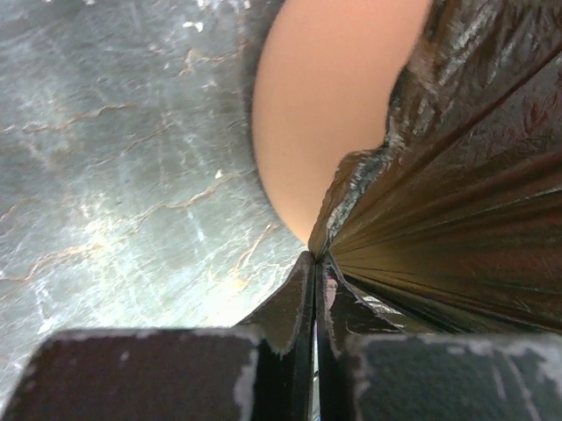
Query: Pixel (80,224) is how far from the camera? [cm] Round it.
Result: 17
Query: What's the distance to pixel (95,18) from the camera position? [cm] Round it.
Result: 15
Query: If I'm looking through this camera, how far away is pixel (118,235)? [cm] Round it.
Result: 19
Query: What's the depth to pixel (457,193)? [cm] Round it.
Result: 11
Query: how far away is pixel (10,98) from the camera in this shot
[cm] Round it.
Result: 14
